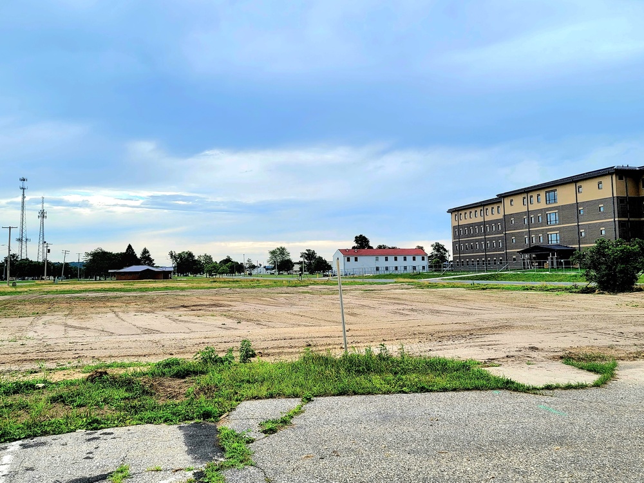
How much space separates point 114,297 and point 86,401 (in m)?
34.5

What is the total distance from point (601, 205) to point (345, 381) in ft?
224

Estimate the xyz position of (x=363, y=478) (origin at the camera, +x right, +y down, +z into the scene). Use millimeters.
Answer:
(392, 2241, 4285)

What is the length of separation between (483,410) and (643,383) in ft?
12.0

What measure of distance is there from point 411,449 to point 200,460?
226cm

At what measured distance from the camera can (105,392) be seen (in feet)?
24.0

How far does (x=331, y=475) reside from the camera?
437 centimetres

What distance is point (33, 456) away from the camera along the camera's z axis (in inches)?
194

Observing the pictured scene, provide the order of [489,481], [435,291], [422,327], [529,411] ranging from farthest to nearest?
[435,291] → [422,327] → [529,411] → [489,481]

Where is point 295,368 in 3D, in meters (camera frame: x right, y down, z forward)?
(-0.53, 2.51, 8.95)

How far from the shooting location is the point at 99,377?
328 inches

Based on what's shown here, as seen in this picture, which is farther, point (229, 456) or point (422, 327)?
point (422, 327)

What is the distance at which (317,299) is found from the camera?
115 feet

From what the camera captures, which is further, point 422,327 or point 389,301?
point 389,301

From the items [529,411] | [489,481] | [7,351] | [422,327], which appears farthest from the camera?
[422,327]

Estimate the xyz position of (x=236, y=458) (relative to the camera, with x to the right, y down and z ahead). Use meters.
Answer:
(-0.89, 2.27, 4.74)

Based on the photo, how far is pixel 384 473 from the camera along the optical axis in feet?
14.3

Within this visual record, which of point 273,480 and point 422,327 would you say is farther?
point 422,327

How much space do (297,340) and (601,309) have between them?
55.1 feet

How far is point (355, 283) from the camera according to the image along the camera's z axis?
64.1 m

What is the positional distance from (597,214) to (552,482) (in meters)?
70.8

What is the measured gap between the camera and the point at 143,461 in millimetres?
4762

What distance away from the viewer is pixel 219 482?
423 centimetres
